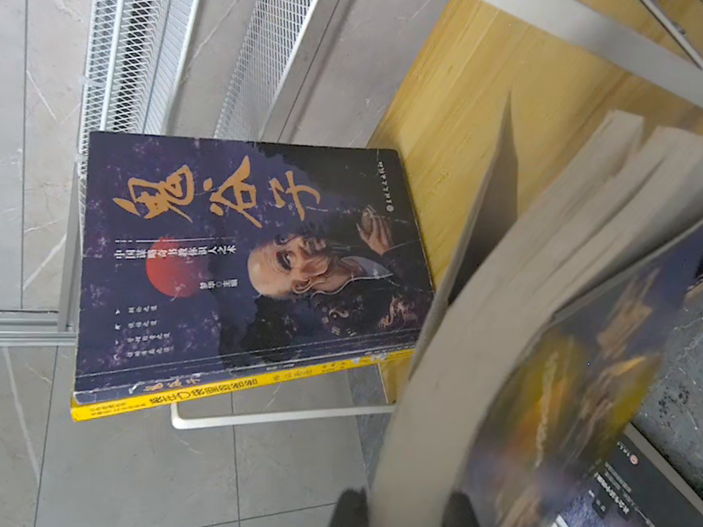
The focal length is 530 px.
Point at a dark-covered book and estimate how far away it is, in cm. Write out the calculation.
Location: (256, 269)
Opposite edges: (250, 383), (264, 142)
Size in the image = √((264 - 250)² + (383 - 142)²) = 241 px
True size ≈ 15.3 cm
Depth = focal length × true size / size in the image = 530 × 15.3 / 241 = 33.6 cm
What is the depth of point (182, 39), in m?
0.51
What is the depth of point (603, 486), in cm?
43.7
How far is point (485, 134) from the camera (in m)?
0.33
